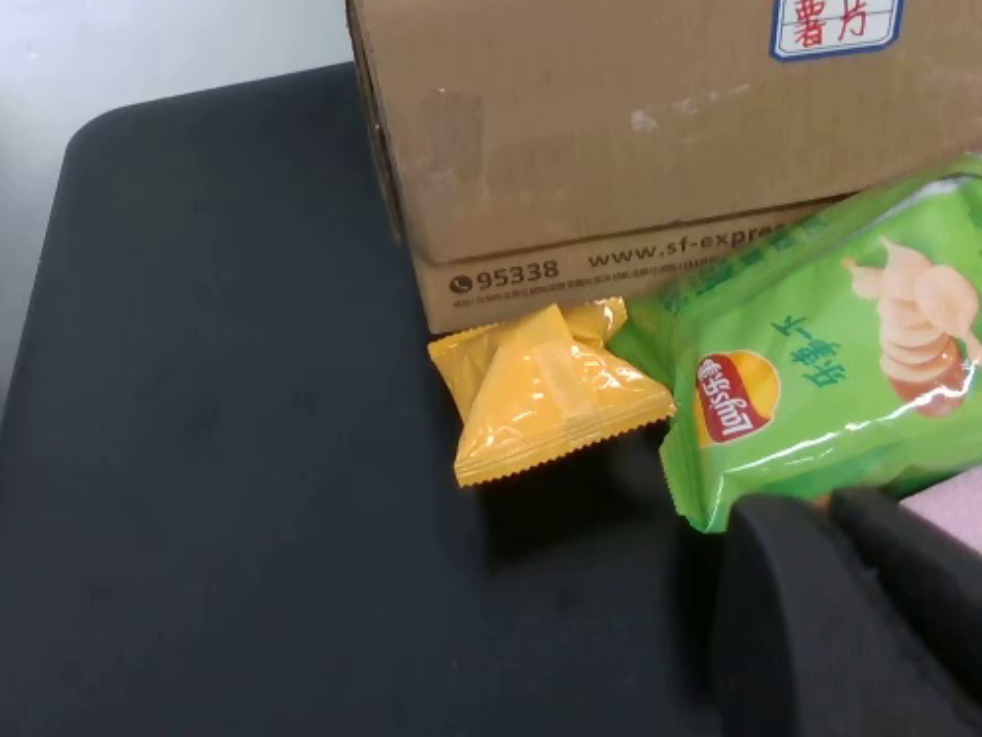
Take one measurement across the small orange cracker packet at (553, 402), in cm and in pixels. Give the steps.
Actual size ~ 4.9 cm
Opposite edges: (528, 316), (568, 452)
Size in the image = sqrt((568 - 528)**2 + (452 - 316)**2) = 142 px
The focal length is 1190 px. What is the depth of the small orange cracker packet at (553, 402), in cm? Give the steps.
Depth = focal length * actual size / size in the image = 1190 * 4.9 / 142 = 41.1 cm
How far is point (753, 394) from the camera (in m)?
0.34
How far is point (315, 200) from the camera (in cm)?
52.7
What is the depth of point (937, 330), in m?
0.33
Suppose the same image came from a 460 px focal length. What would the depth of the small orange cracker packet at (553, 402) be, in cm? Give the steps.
Depth = focal length * actual size / size in the image = 460 * 4.9 / 142 = 15.9 cm
